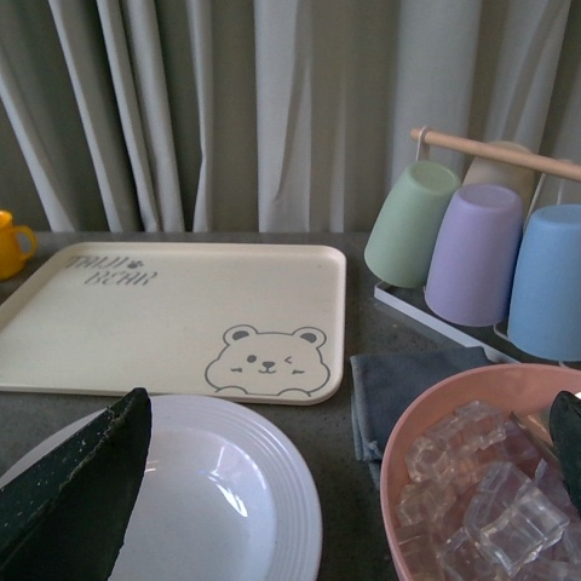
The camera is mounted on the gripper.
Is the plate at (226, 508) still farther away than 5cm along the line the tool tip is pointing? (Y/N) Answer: Y
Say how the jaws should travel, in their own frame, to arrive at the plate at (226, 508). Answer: Left 65mm, down 217mm, forward 133mm
